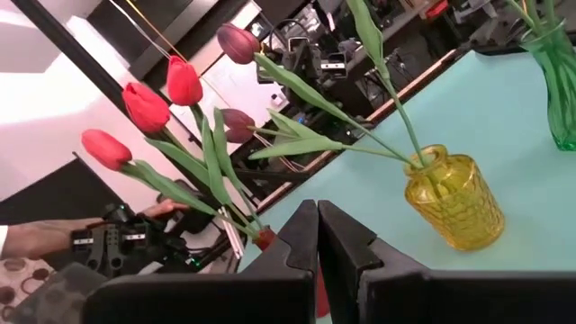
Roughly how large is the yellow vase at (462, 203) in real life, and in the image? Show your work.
Physical size ~ 9.6 cm
Opposite edges: (426, 166), (496, 238)
Apparent size = sqrt((496 - 426)**2 + (238 - 166)**2) = 100 px
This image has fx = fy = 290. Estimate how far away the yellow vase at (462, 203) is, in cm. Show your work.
Distance from the camera = focal length * physical size / apparent size = 290 * 9.6 / 100 = 27.8 cm
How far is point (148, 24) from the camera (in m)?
3.352
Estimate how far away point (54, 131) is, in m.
2.762
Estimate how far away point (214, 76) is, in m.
3.260
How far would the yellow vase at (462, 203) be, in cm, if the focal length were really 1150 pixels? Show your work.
Distance from the camera = focal length * physical size / apparent size = 1150 * 9.6 / 100 = 110.4 cm
